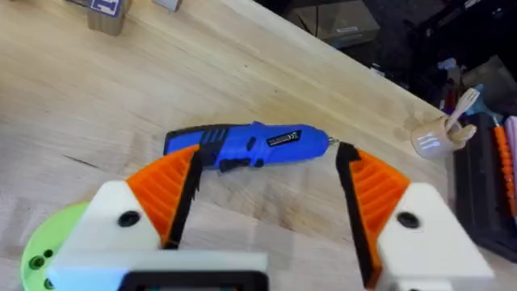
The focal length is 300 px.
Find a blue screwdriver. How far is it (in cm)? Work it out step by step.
Pixel: (255, 145)
Edge pixels: (249, 124), (252, 166)
Size in pixels = √((252 − 249)² + (166 − 124)²) = 42 px
Physical size ≈ 4.7 cm
Depth = focal length × physical size / size in pixels = 300 × 4.7 / 42 = 33.6 cm
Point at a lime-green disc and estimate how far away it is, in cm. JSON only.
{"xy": [51, 234], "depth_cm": 23.9}
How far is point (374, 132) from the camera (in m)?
0.480
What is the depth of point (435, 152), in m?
0.495
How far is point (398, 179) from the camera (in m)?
0.142
